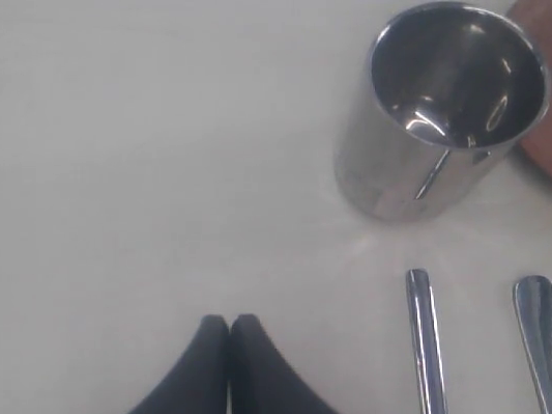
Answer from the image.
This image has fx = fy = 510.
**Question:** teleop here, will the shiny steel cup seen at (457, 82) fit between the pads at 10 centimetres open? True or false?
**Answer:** True.

